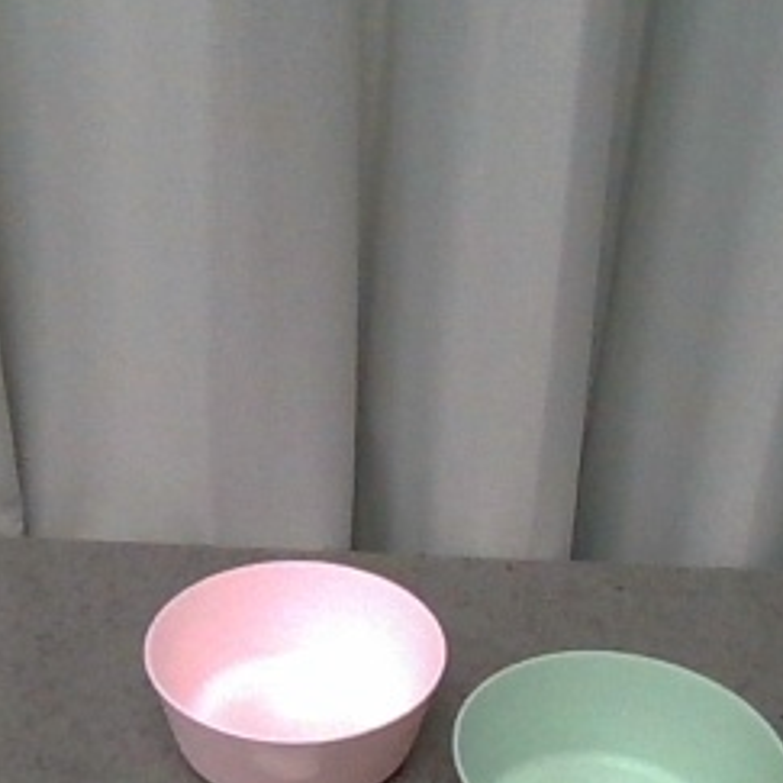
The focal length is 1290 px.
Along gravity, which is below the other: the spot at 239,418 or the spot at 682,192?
the spot at 239,418
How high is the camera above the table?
347 mm
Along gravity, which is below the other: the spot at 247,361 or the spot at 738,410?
the spot at 738,410
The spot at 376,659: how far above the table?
20 mm
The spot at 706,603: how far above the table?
0 mm
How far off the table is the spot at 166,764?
0 mm
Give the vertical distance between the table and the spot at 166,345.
113 mm
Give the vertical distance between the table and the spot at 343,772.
26 mm
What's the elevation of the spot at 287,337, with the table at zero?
120 mm
